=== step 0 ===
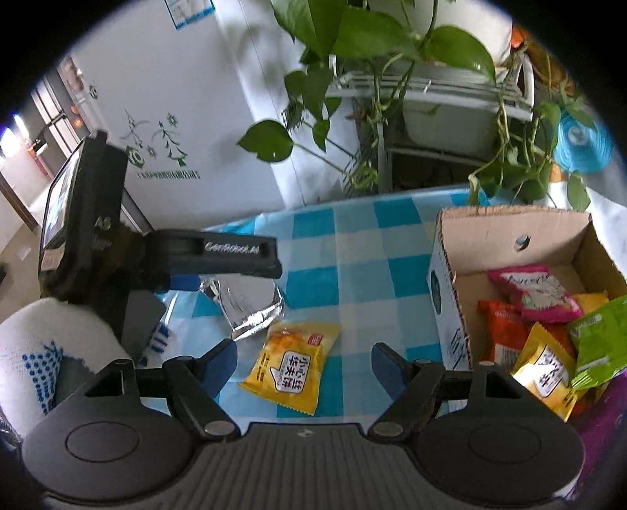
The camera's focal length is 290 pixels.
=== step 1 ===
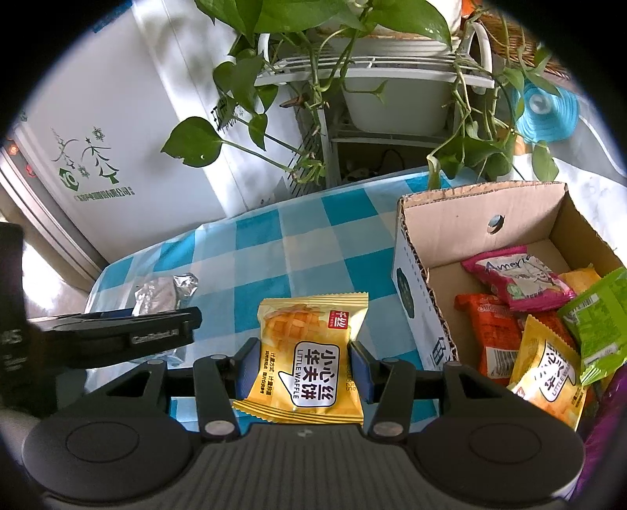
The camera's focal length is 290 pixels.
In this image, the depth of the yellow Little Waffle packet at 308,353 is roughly 0.131 meters.
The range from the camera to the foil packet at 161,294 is 0.210 meters.
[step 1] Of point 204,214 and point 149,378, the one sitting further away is point 204,214.
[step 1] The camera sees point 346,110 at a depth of 0.521 meters.
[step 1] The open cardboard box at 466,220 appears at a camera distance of 0.198 meters.
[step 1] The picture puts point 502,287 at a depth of 0.169 meters.
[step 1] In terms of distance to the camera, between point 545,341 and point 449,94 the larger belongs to point 449,94.
